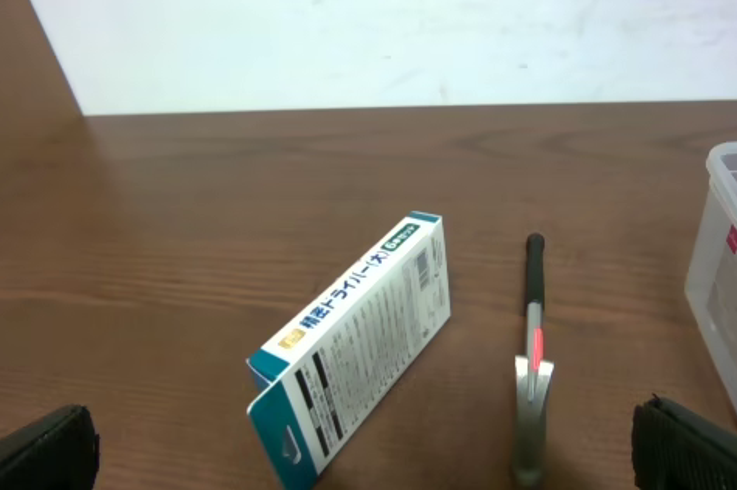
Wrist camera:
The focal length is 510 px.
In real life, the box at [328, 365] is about 14.5 cm long.
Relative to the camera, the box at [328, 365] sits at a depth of 23.0 cm.
